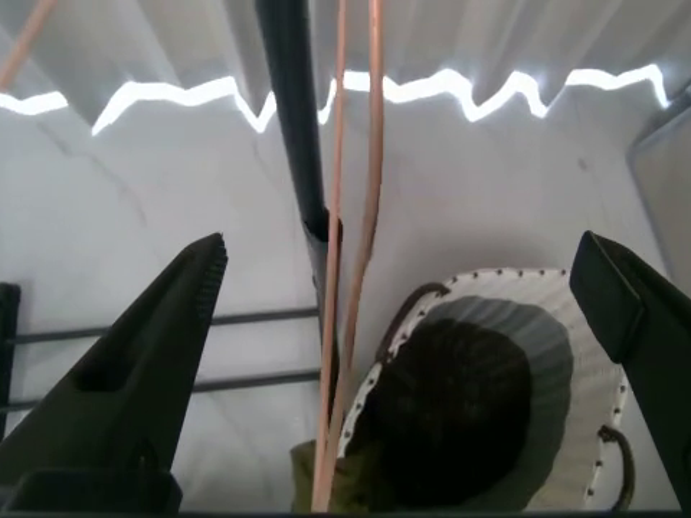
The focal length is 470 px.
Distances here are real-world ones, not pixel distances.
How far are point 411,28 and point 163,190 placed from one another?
0.702m

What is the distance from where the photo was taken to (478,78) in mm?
1180

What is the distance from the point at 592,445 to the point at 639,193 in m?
0.862

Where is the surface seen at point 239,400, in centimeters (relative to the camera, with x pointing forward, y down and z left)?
(104.0, 31.5, 23.5)

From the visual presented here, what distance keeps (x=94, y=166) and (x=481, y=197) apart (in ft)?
3.215

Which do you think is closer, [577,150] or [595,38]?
[595,38]

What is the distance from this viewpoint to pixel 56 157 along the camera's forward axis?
3.844 ft

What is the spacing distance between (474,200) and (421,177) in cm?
15.0

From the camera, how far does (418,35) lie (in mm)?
1046

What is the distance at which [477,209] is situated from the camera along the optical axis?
1.178 meters

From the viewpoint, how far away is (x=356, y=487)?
23.55 inches

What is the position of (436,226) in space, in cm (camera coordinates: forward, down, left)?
(116.3, -8.3, -23.1)

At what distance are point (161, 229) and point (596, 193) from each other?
1.121 metres

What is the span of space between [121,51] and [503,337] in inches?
42.07

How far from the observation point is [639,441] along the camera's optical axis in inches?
40.84

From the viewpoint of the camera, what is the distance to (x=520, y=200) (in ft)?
3.903

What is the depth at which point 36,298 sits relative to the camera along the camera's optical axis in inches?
42.60

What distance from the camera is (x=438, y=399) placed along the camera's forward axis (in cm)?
103.1

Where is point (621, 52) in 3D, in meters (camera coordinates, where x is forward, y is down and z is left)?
(1.104, -0.513, -0.683)

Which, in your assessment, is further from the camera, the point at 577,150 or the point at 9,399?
the point at 577,150
